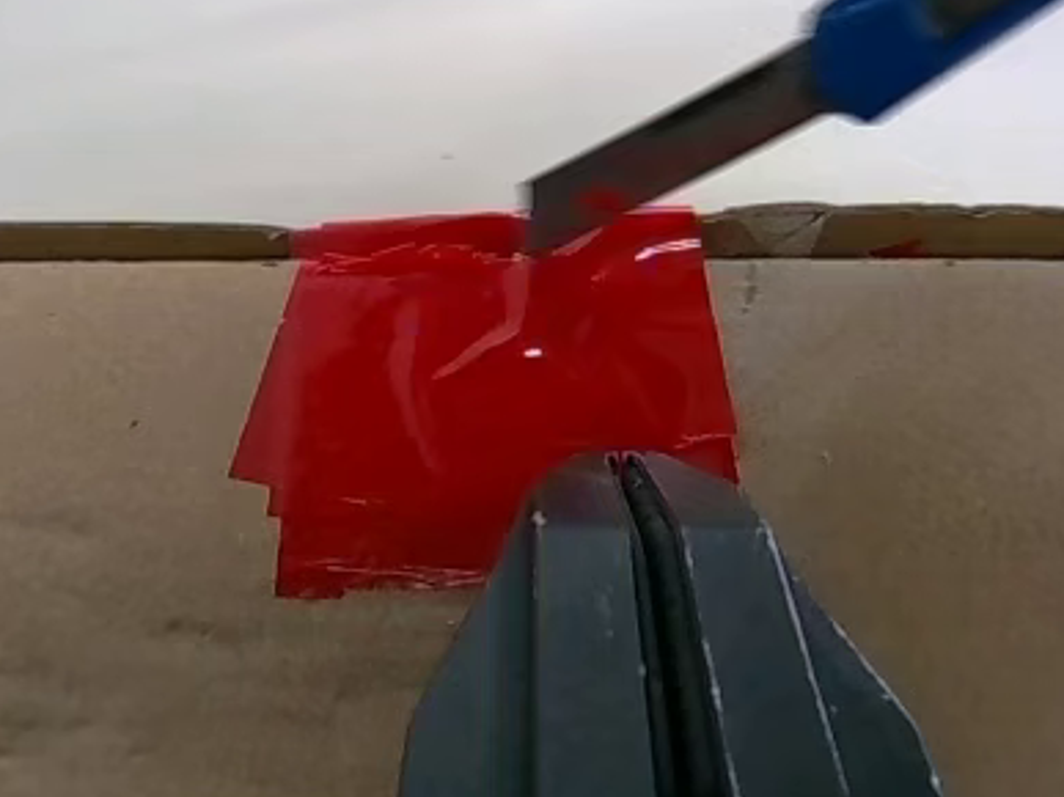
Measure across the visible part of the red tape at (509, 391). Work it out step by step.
Physical size ≈ 4.9 cm
Edge pixels: (248, 420), (721, 368)
Size in the image = √((721 − 248)² + (420 − 368)²) = 476 px
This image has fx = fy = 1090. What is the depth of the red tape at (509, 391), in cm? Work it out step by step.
Depth = focal length × physical size / size in the image = 1090 × 4.9 / 476 = 11.2 cm
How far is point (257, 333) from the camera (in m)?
0.12
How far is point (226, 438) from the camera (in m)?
0.11
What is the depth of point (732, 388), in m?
0.11
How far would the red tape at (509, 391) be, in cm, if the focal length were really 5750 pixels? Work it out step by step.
Depth = focal length × physical size / size in the image = 5750 × 4.9 / 476 = 59.2 cm
